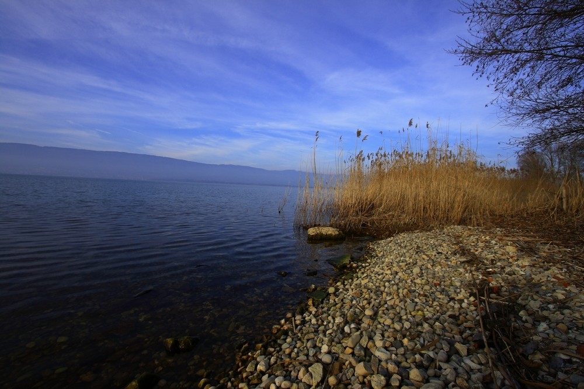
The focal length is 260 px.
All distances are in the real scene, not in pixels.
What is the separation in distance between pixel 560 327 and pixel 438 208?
6946 mm

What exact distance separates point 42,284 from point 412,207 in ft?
31.0

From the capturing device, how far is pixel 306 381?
212cm

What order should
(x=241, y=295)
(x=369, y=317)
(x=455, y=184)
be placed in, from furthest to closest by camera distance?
(x=455, y=184)
(x=241, y=295)
(x=369, y=317)

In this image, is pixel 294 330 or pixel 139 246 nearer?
pixel 294 330

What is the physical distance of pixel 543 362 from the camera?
5.96 ft

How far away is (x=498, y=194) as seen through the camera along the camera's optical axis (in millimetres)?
8898

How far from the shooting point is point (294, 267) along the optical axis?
5723 mm

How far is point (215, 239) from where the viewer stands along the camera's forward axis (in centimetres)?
791

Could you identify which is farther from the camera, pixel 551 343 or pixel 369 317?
pixel 369 317

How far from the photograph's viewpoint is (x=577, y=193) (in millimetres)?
6297

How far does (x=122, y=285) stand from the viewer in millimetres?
4355

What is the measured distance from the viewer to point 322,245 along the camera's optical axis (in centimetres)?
784

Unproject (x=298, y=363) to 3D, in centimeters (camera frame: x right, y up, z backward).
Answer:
(6, -153, -238)

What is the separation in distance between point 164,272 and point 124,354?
2392mm

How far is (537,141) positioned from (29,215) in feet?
53.3

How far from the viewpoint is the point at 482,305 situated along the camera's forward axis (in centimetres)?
280

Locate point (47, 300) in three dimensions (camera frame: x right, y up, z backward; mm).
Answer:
(-3449, -1496, -3729)

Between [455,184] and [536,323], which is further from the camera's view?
[455,184]

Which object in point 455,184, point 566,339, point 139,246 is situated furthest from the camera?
point 455,184

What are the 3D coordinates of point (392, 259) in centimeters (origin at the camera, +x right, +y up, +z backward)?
(202, -131, -532)

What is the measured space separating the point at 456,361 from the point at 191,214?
12.3m

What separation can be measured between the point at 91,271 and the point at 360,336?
491 centimetres
